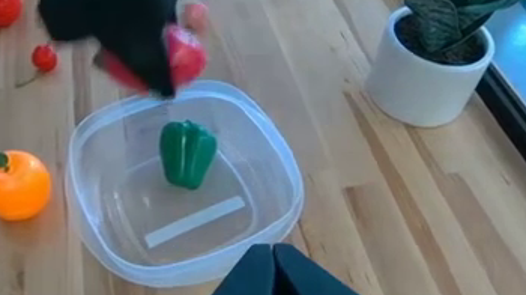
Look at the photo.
Measured left/right from the fingertips, the orange sits 17 centimetres left.
The lateral move that lines the hand up with the green pepper is 4 centimetres left.
The axial distance from the jaws to the green pepper is 29 centimetres.
The orange lies ahead of the gripper tips, along the gripper axis, by 25 centimetres.
